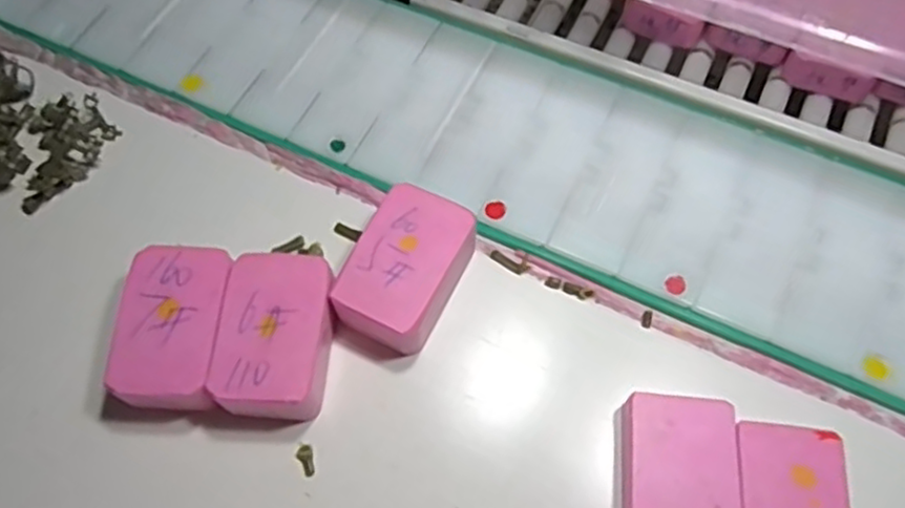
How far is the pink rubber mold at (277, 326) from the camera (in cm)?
32.9
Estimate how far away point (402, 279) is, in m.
0.329
